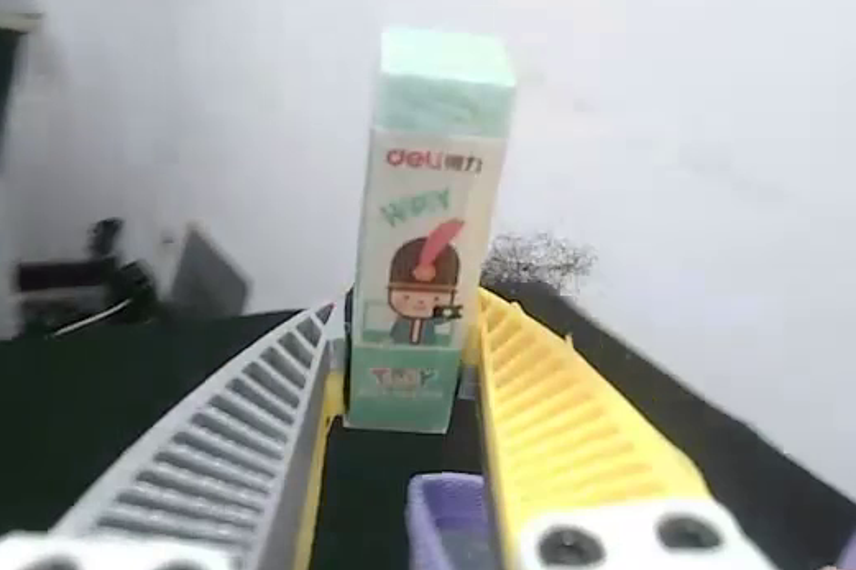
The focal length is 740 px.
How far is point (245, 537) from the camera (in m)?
0.080
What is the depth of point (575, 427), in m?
0.098
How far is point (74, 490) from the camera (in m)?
0.446
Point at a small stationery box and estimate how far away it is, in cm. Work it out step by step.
Pixel: (428, 224)
Edge pixels: (360, 224), (489, 241)
Size in pixels = √((489 − 360)² + (241 − 224)²) = 130 px
Real size ≈ 2.0 cm
Depth = focal length × real size ÷ size in pixels = 740 × 2.0 ÷ 130 = 11.4 cm
